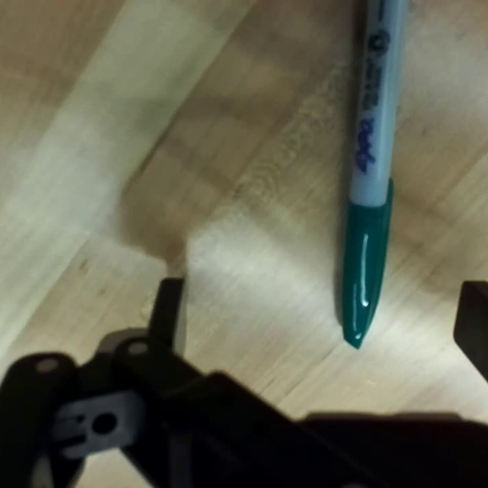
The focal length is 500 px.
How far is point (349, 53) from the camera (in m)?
0.13
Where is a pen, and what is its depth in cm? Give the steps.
Pixel: (373, 143)
Edge pixels: (350, 171), (390, 174)
Span in the image = √((390 - 350)² + (174 - 171)²) = 40 px
Actual span ≈ 1.1 cm
Depth = focal length × actual span / span in the image = 500 × 1.1 / 40 = 13.8 cm
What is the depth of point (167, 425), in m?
0.10
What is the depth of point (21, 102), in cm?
13.7
